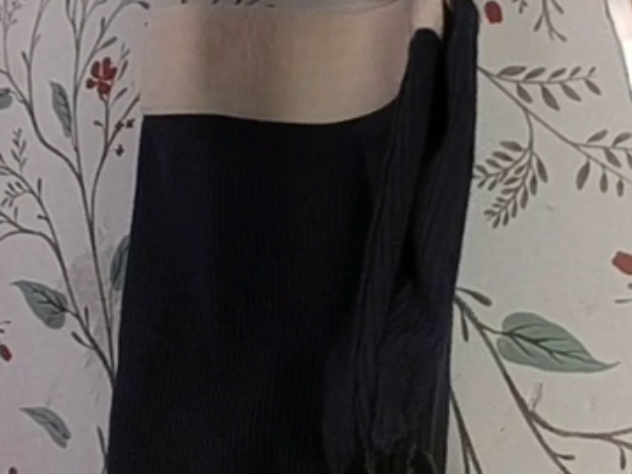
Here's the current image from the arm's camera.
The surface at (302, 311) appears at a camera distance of 170 mm.
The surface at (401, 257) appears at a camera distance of 109 mm.
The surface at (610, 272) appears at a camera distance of 152 mm.
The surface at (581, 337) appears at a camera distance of 152 mm.
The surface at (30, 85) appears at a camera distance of 230 mm.
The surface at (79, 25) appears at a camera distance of 226 mm.
